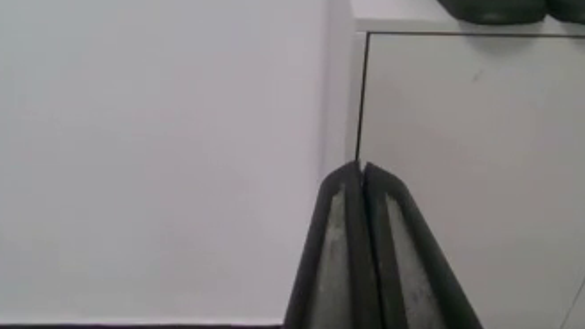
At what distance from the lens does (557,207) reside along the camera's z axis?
482 mm

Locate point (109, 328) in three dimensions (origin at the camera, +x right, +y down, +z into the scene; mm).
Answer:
(-307, 273, 957)

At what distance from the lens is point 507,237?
0.502m

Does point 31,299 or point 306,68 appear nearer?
point 306,68

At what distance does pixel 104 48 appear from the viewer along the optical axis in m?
0.675

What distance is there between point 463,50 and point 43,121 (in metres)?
0.542

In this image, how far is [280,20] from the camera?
660 mm

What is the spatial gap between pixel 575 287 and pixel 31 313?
0.820 m

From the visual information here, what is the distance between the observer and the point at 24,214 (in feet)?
2.684

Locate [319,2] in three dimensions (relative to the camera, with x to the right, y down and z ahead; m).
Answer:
(0.028, -0.175, 0.645)

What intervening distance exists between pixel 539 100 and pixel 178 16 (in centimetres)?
40.4

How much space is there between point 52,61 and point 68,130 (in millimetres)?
95

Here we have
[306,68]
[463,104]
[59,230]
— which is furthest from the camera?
[59,230]

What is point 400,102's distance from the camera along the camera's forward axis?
41.3 centimetres

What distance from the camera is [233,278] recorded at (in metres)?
0.906

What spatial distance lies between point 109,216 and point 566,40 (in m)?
0.639

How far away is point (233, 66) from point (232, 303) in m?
0.424

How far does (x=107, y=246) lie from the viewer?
0.858 meters

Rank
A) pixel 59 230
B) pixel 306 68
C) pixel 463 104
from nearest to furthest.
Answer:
pixel 463 104, pixel 306 68, pixel 59 230

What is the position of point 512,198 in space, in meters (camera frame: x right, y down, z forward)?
(0.182, 0.028, 0.474)

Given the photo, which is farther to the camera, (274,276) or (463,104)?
(274,276)

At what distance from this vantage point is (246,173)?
781mm

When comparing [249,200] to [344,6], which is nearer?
[344,6]
